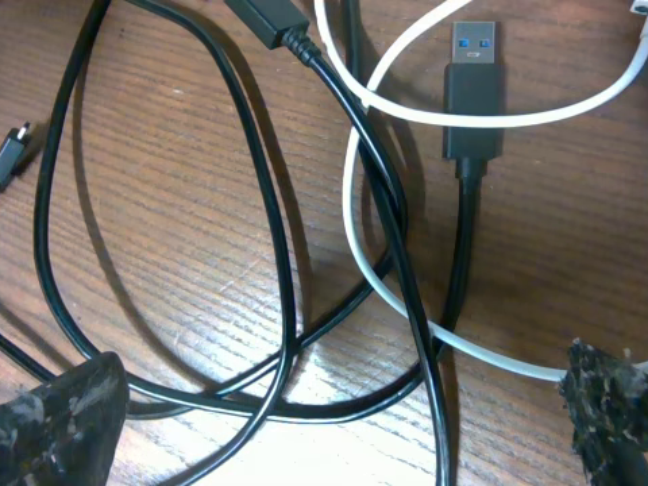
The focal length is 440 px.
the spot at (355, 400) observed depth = 13.8 cm.
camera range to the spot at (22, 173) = 18.7 cm.
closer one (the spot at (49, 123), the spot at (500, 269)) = The spot at (500, 269).
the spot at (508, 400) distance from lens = 12.5 cm.
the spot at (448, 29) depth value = 13.5 cm.
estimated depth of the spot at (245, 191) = 15.4 cm.
